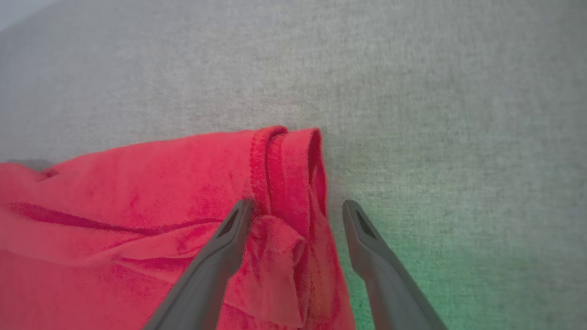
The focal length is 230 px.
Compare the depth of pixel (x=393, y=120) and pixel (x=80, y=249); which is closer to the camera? pixel (x=393, y=120)
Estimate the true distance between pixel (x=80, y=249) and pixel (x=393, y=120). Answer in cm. about 20.0 cm
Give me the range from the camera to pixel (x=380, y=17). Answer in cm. about 13.0 cm
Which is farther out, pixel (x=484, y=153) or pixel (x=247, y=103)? pixel (x=247, y=103)
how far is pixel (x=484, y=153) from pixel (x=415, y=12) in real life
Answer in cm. about 8.5 cm
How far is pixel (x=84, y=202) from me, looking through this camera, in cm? about 14.2 cm
